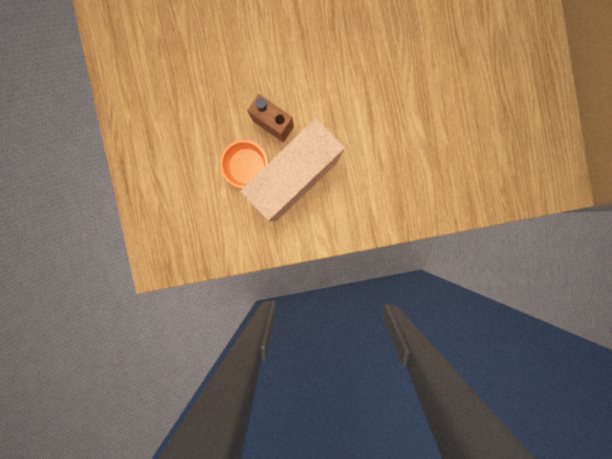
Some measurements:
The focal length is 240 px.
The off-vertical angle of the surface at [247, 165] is 90°.
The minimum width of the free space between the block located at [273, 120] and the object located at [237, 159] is 1.4 inches.
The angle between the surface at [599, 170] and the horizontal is 90°.
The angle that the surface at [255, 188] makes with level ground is 0°.
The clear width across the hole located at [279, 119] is 0.7 inches.
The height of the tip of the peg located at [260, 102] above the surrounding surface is 0.6 inches.
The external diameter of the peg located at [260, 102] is 0.7 inches.
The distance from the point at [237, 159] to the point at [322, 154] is 7.4 inches.
